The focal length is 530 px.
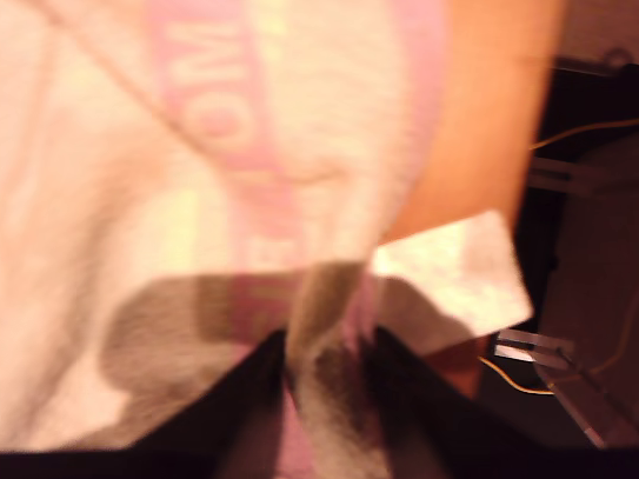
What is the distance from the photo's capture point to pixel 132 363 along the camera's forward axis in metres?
0.132

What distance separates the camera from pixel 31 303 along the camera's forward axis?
5.10 inches

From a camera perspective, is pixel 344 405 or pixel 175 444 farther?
pixel 344 405

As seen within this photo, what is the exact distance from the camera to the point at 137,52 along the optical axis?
0.128m

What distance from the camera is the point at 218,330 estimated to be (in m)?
0.133

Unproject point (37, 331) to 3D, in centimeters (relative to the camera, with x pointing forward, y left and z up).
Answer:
(13.0, 6.9, -2.2)

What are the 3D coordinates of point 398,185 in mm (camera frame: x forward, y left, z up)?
(129, -19, 13)

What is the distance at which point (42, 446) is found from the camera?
0.134 meters

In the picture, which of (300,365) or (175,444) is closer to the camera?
(175,444)

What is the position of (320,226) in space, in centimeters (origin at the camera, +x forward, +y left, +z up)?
(12.7, 0.0, 0.3)

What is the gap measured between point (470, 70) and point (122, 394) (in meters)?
0.117

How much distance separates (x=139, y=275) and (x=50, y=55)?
5.8 cm

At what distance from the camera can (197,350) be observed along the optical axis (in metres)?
0.133

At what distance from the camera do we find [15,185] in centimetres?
13.1

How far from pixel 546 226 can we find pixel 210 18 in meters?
0.638

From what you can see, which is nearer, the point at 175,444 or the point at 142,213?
the point at 175,444

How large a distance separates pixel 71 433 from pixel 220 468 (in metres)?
0.075

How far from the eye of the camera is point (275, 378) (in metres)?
0.112

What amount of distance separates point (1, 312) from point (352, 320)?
8.6cm

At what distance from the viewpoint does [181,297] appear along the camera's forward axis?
0.132 metres

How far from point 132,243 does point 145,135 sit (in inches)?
1.04
